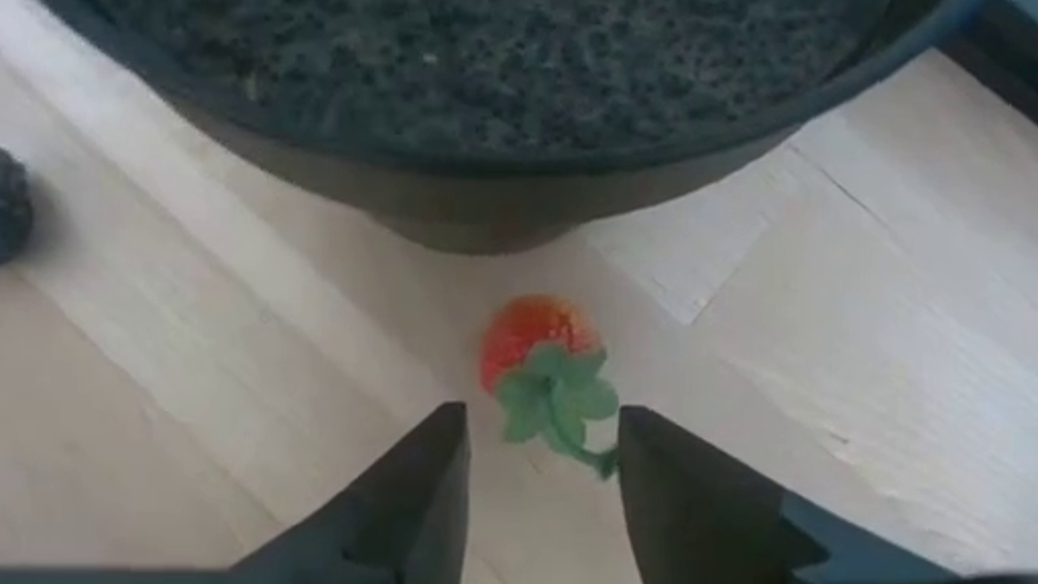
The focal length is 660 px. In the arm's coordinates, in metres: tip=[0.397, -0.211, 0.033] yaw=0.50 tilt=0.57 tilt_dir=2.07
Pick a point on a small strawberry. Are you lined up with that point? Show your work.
Small strawberry: at (540, 355)
Spot straight below the gripper: (536, 459)
Gap right in the picture ≈ 0.000 m
Gap up in the picture ≈ 0.021 m
Picture right, in the arm's axes = (cos(yaw), sin(yaw)) = (cos(0.50), sin(0.50)) = (0.878, 0.479)
Picture up, in the arm's axes = (-sin(yaw), cos(yaw)) = (-0.479, 0.878)
Move = gap right × picture right + gap up × picture up = 0.000 × (0.878, 0.479) + 0.021 × (-0.479, 0.878) = (-0.010, 0.018) m
Target = tip + move = (0.397, -0.211) + (-0.010, 0.018) = (0.387, -0.193) m
Length of the move = √((-0.010)² + 0.018²) = 0.021 m
Lined up (within 0.02 m)? 0.021 ≥ 0.02, so no
